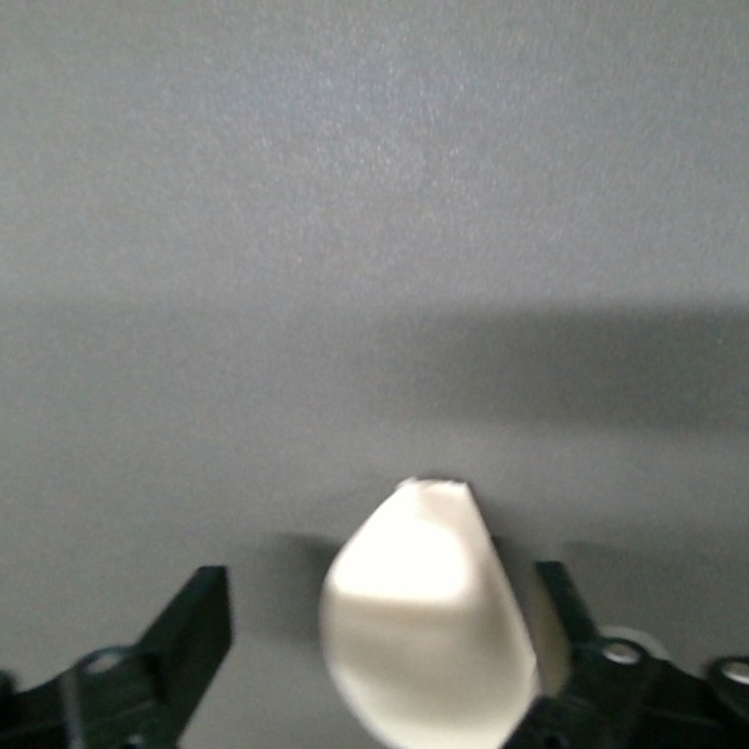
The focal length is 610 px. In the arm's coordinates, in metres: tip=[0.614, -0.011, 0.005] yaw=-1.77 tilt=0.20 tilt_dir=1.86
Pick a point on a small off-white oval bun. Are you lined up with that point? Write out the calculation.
Small off-white oval bun: at (428, 651)
Going straight down, the gripper lands at: (383, 609)
Offset right in the image ≈ 0.016 m
Offset up in the image ≈ 0.006 m, ignoring height (the point only appears below the landing spot because of the viewpoint)
Image right, in the arm's axes = (cos(yaw), sin(yaw)) = (cos(-1.77), sin(-1.77)) = (-0.198, -0.980)
Image up, in the arm's axes = (-sin(yaw), cos(yaw)) = (0.980, -0.198)
Move = offset right × image right + offset up × image up = 0.016 × (-0.198, -0.980) + 0.006 × (0.980, -0.198) = (0.003, -0.017) m
Target = tip + move = (0.614, -0.011) + (0.003, -0.017) = (0.617, -0.028) m
Distance to move = √(0.003² + (-0.017)²) = 0.017 m
Lined up (within 0.02 m)? 0.017 < 0.02, so yes
